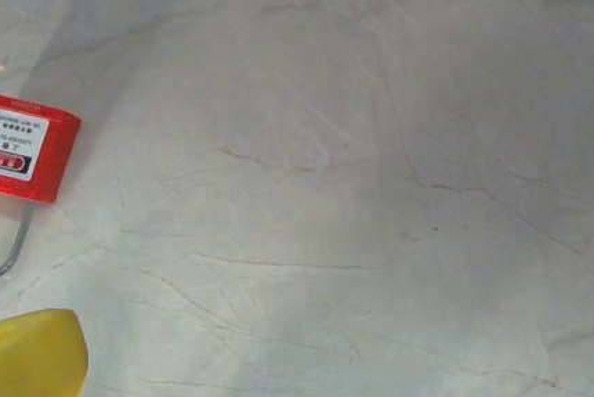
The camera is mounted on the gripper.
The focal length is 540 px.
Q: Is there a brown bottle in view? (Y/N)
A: N
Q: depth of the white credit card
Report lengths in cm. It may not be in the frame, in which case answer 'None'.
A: None
